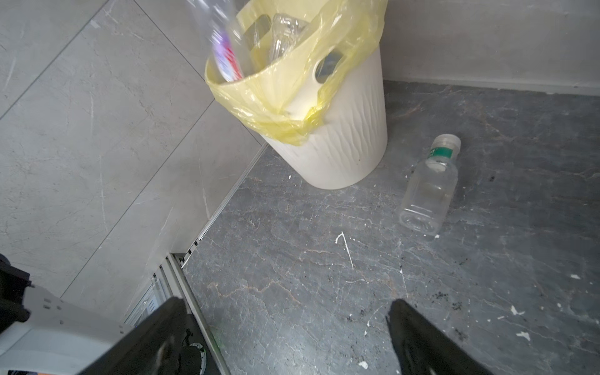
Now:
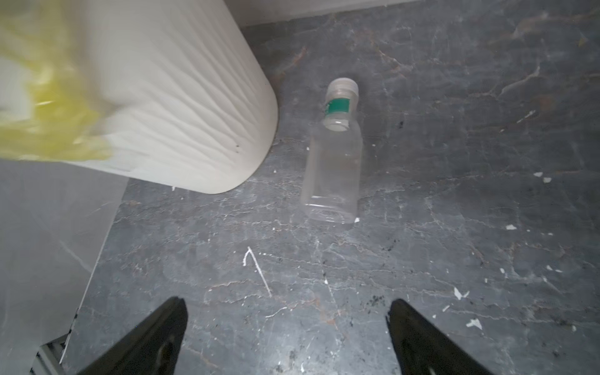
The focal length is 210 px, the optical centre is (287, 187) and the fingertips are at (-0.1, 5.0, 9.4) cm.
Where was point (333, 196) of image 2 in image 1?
[423, 214]
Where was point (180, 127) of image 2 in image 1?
[340, 140]
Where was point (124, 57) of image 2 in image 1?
[342, 102]
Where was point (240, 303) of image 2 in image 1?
[327, 267]
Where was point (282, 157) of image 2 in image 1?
[383, 177]
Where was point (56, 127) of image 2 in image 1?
[307, 126]
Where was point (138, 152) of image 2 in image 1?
[314, 147]
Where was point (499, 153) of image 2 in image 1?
[578, 221]
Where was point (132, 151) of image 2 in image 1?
[312, 145]
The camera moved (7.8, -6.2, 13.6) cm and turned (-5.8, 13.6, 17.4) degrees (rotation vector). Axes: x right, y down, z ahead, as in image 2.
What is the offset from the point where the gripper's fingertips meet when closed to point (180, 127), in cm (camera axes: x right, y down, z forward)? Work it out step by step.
Match in image 1: (340, 140)
Lens distortion: small
With the camera's turn undone = (340, 140) rotated by (5.8, -13.6, -17.4) degrees = (271, 112)
Shift in x = 271 - 180 = 91 px
Pixels from centre = 271 - 287 = -16 px
Depth = (focal length * move right - pixels from centre * move ahead) / shift = (210 * 7.8 - (-16) * 13.6) / 91 = (1638 - (-217.6)) / 91 = 1855.6 / 91 = 20.4 cm
Right of the camera ≈ -10.4 cm
Down from the camera ≈ -5.4 cm
From the fingertips = (right, down, depth) - fingertips = (-10.4, -5.4, 20.4) - (-0.1, 5.0, 9.4) = (-10.3, -10.4, 11.0) cm
Between the fingers? no
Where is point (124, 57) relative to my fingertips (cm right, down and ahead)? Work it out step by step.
Match in image 1: (342, 102)
Lens distortion: small
With the camera's turn undone = (342, 102) rotated by (5.8, -13.6, -17.4) degrees = (261, 73)
Shift in x = 261 - 124 = 137 px
Pixels from centre = 261 - 287 = -26 px
Depth = (focal length * move right - pixels from centre * move ahead) / shift = (210 * 7.8 - (-26) * 13.6) / 137 = (1638 - (-353.6)) / 137 = 1991.6 / 137 = 14.5 cm
Right of the camera ≈ -11.2 cm
Down from the camera ≈ -8.4 cm
From the fingertips = (right, down, depth) - fingertips = (-11.2, -8.4, 14.5) - (-0.1, 5.0, 9.4) = (-11.1, -13.4, 5.1) cm
Between the fingers? no
